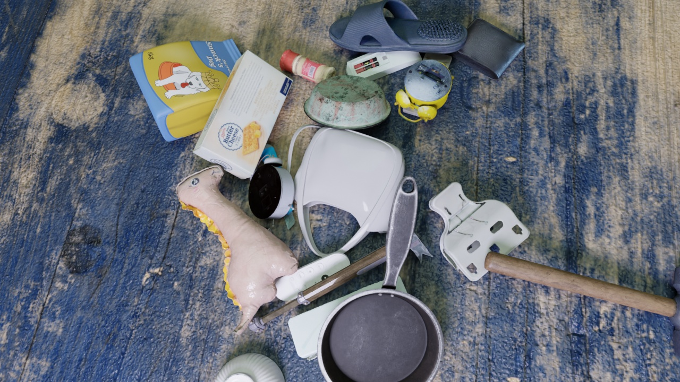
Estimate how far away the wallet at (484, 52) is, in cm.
91.1
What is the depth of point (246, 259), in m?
0.777
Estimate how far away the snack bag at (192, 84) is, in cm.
94.1
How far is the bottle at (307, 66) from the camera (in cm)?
94.1
